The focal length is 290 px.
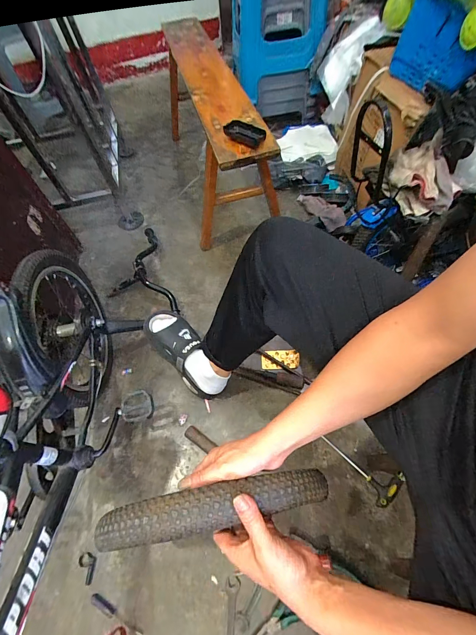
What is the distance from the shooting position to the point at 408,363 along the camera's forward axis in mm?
328

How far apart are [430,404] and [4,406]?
1.840 feet

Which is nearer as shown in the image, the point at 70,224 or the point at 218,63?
the point at 218,63

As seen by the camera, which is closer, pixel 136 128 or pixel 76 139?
pixel 76 139

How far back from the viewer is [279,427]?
38.7 centimetres

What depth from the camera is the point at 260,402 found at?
798 mm

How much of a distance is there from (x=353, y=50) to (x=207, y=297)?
0.909 m

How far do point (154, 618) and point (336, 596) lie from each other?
0.500m

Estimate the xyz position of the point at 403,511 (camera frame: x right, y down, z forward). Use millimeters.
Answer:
(357, 418, 634)

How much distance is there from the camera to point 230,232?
113.9 centimetres

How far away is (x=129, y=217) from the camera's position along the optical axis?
1173mm

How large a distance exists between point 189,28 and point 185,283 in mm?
854

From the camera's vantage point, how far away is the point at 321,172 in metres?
1.202

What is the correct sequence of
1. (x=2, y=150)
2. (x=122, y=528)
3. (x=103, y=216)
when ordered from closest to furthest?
(x=122, y=528), (x=2, y=150), (x=103, y=216)

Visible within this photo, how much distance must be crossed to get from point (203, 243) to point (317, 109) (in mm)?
836

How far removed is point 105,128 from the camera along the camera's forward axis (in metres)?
1.110

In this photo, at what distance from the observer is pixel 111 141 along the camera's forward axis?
3.706 ft

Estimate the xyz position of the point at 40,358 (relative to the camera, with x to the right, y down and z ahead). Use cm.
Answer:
(-36.5, 7.6, 54.4)

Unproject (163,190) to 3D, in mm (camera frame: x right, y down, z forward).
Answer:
(-324, -548, 1271)

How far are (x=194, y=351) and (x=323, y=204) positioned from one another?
2.504 feet

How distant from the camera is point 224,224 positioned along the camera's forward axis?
1114mm

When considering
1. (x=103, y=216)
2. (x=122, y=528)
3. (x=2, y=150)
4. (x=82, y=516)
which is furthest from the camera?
(x=103, y=216)

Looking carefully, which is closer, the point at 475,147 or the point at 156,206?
the point at 475,147
